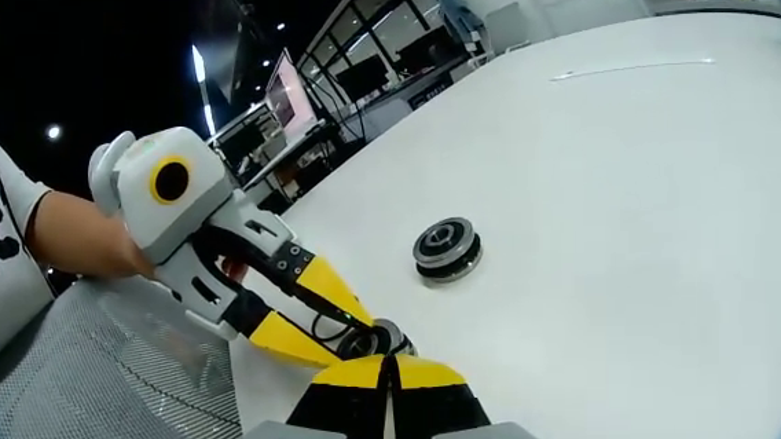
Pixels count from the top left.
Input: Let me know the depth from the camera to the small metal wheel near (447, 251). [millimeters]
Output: Around 169 mm.
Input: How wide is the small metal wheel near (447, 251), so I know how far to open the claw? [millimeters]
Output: Around 42 mm.
